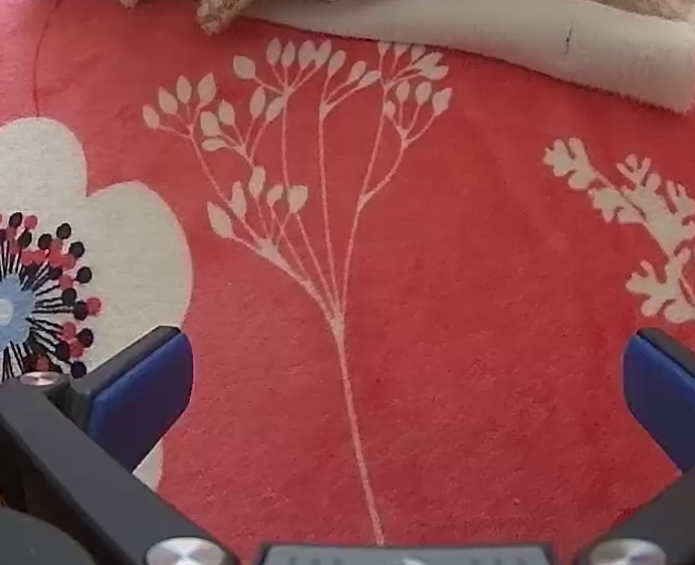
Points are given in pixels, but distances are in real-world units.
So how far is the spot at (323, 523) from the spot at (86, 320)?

around 17 cm

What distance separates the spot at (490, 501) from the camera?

around 34 cm

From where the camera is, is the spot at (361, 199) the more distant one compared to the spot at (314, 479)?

yes

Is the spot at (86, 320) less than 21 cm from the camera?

no

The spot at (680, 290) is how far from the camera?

around 38 cm

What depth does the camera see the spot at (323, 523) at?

around 34 cm

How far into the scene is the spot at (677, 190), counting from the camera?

around 40 cm

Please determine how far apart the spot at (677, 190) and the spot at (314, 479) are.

around 26 cm

